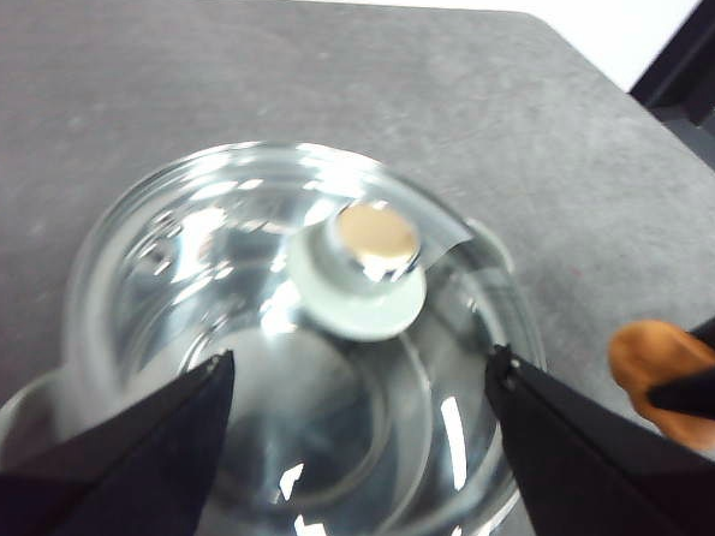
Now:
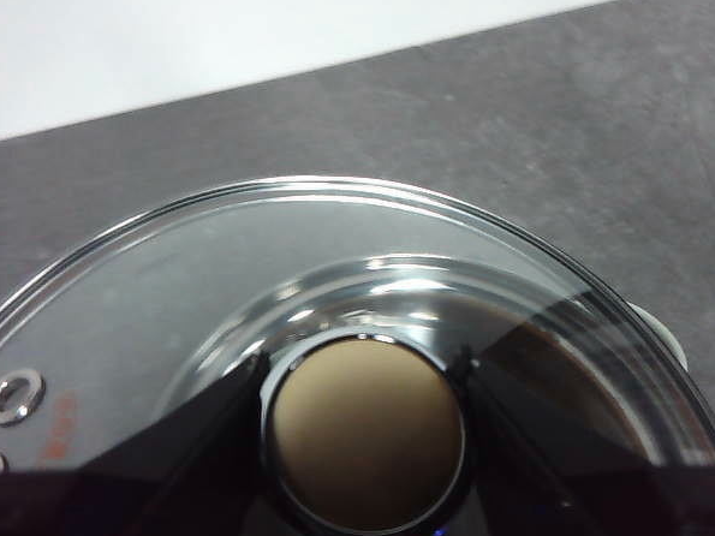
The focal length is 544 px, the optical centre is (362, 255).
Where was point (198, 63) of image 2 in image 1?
out of view
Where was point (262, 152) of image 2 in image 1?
[135, 61]
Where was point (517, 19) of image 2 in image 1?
[384, 3]
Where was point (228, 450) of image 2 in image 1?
on the gripper
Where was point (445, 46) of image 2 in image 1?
[320, 8]
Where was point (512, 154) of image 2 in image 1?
[375, 116]
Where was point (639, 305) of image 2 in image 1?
hidden
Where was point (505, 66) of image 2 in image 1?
[372, 40]
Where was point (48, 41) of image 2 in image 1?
out of view
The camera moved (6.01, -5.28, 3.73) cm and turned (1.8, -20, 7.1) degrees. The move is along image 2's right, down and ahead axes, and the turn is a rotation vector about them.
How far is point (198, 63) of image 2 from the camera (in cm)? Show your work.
Match in image 1: out of view, so can't triangulate
Estimated depth ≈ 64.4 cm
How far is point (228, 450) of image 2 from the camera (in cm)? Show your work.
Match in image 1: it moves with the camera, so can't triangulate
Estimated depth ≈ 9.8 cm
